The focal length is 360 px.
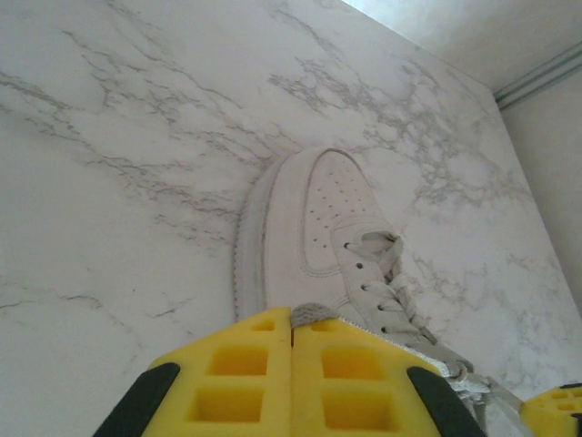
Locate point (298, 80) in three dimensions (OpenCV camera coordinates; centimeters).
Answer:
(0.8, -12.9, 33.7)

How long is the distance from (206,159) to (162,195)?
1.72 inches

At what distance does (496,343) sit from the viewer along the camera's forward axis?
15.23 inches

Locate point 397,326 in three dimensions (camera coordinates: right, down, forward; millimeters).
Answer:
(55, 55, 180)

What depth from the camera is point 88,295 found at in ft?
0.577

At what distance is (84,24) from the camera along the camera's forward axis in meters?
0.224

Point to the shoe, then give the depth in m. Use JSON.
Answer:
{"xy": [309, 223], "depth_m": 0.215}

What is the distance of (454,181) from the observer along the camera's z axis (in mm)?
460

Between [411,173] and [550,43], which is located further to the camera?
[550,43]

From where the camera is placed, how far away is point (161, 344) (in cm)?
18.8

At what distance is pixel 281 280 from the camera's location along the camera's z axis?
20.3 cm

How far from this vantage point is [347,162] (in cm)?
25.0

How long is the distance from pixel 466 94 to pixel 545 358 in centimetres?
41.8

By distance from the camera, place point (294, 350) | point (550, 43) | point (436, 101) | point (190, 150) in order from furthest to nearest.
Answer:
point (550, 43) → point (436, 101) → point (190, 150) → point (294, 350)

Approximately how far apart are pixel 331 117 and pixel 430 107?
0.222 m

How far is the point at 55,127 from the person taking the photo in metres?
0.193

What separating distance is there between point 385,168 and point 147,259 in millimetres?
261

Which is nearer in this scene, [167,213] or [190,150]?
[167,213]
